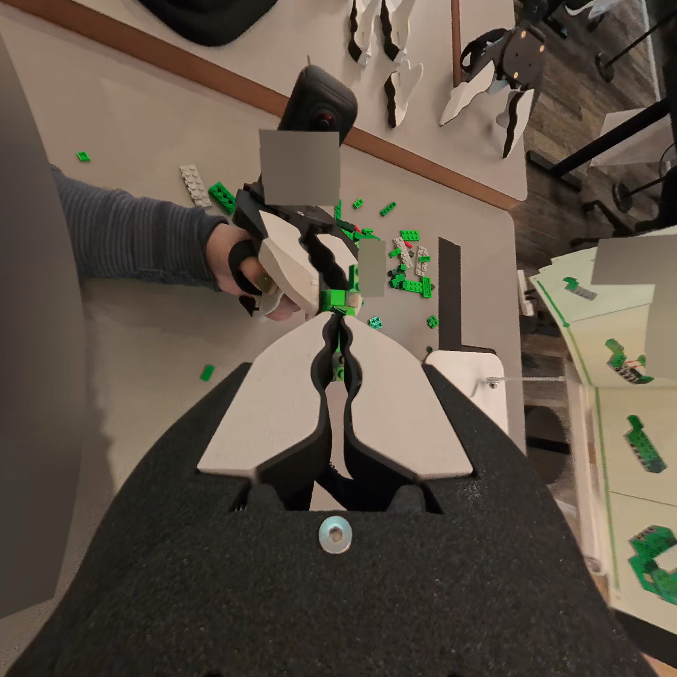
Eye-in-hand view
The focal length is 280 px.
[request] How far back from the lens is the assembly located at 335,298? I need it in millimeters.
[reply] 144 millimeters
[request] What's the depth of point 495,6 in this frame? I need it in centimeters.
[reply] 56.6 centimeters
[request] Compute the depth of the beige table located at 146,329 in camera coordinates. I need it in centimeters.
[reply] 28.2 centimeters
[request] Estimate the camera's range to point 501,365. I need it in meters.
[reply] 0.477 meters
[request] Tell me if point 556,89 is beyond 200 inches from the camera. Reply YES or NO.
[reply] NO
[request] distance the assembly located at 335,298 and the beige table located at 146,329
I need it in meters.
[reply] 0.234 meters
